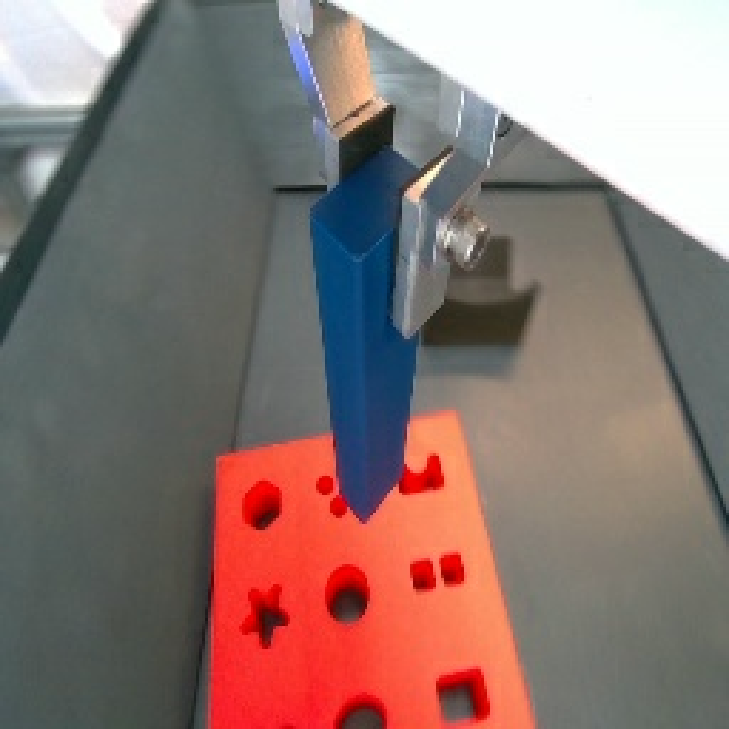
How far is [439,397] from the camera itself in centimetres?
50.0

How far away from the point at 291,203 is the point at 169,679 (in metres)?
0.483

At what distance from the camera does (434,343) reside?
53.0 centimetres

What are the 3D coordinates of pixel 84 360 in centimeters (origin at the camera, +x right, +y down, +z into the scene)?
(-23.2, -0.5, 37.8)

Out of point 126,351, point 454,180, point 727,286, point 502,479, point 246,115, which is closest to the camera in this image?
point 454,180

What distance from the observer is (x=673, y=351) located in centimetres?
51.2

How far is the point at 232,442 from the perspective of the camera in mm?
474

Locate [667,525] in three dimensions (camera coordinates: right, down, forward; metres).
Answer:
(0.301, 0.114, 0.426)

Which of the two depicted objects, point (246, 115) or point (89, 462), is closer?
point (89, 462)

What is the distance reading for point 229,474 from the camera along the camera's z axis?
408mm

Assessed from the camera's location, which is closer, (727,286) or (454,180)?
(454,180)

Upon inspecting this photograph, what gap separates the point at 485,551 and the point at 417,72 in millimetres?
516

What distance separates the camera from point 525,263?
59.2 cm

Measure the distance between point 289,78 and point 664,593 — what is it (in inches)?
25.69

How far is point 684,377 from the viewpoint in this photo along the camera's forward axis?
0.494 m

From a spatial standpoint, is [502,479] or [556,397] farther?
[556,397]

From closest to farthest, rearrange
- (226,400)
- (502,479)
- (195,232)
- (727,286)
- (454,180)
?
(454,180), (502,479), (226,400), (195,232), (727,286)

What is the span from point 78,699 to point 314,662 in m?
0.164

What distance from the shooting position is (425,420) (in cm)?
42.7

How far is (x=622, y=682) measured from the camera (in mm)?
367

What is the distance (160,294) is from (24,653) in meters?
0.257

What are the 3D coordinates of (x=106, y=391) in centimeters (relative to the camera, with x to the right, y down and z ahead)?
(-21.6, 1.6, 38.4)

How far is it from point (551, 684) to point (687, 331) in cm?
35.6
